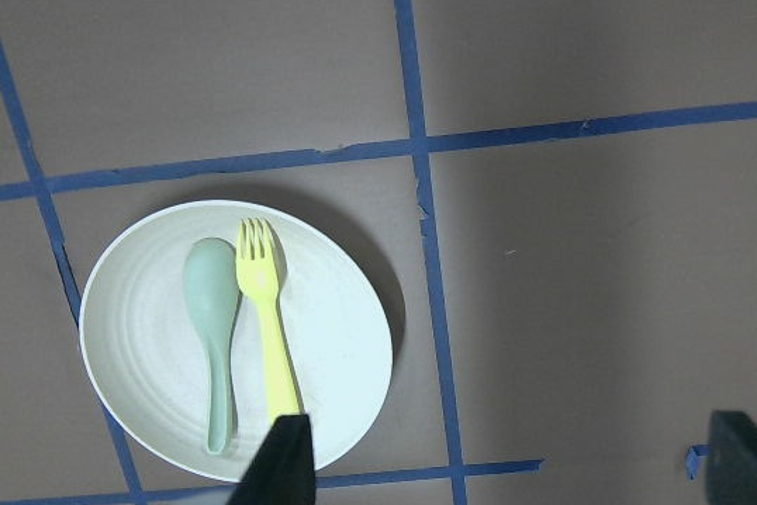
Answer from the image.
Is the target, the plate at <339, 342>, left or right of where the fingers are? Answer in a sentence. From the hand's current position, the plate at <339, 342> is to the left.
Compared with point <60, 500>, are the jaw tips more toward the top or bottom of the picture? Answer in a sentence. The jaw tips are nearer the top of the picture than point <60, 500>.
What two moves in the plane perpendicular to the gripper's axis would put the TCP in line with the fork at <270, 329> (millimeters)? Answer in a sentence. It's 141 millimeters to the left and 55 millimeters down in the gripper's frame.
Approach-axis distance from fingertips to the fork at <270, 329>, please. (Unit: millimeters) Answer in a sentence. Along the tool axis, the fork at <270, 329> sits beyond the tool tip by 258 millimeters.
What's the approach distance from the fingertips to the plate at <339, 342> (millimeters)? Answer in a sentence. The forward offset of the plate at <339, 342> from the gripper's fingertips along the gripper's axis is 270 millimeters.
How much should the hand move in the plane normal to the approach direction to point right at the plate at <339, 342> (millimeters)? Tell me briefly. Shift 99 millimeters to the left and 67 millimeters down.
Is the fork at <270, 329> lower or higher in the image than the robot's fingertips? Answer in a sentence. In the image, the fork at <270, 329> appears higher than the robot's fingertips.
